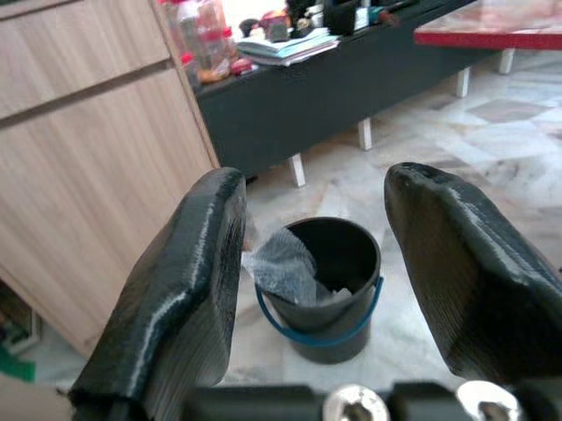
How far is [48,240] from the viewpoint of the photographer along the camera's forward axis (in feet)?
2.82

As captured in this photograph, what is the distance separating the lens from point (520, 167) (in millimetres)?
1349

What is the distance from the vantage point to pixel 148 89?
32.81 inches

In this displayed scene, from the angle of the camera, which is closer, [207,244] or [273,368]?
[207,244]

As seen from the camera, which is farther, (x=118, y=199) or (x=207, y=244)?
(x=118, y=199)

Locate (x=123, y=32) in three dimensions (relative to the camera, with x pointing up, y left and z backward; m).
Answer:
(0.372, 0.327, -0.758)

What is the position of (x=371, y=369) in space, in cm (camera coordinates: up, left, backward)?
(-40.3, -23.3, -87.7)

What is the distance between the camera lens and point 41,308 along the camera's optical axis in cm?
91.8

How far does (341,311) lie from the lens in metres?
0.75

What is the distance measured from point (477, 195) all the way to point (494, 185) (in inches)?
57.28

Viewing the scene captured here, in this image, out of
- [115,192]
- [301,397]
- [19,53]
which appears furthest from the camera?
[115,192]

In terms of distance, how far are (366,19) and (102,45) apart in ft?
3.12

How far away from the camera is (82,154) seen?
2.693 ft

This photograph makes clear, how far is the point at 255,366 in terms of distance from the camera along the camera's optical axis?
0.94m

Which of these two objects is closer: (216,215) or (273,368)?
(216,215)

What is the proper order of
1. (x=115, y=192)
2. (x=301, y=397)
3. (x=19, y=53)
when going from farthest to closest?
(x=115, y=192)
(x=19, y=53)
(x=301, y=397)

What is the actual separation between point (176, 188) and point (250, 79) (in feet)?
1.38

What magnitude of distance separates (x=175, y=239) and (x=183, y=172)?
939 mm

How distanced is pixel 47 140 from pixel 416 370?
1.00 metres

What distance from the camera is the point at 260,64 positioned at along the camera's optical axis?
118.3 cm

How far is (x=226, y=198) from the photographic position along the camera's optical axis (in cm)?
7.3

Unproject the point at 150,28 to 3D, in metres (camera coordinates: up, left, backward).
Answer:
(0.393, 0.277, -0.780)

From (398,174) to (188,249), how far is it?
0.195 feet
